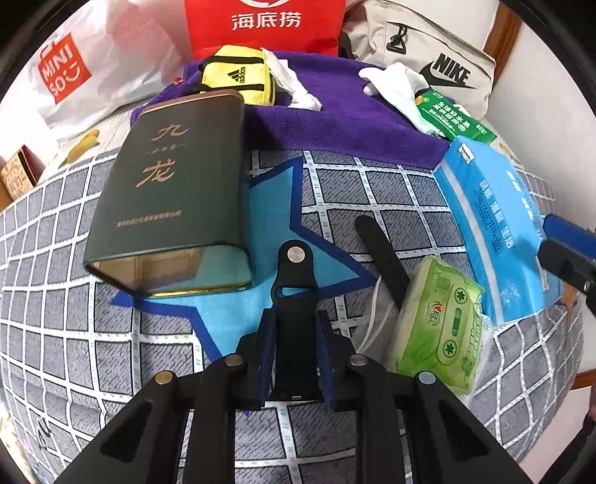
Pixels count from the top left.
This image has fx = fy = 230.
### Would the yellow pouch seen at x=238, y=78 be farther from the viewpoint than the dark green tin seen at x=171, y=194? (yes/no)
yes

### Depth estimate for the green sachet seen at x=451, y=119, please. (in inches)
8 in

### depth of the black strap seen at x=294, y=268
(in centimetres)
13 cm

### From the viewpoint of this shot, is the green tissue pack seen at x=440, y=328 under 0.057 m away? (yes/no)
no

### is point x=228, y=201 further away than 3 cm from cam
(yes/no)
yes

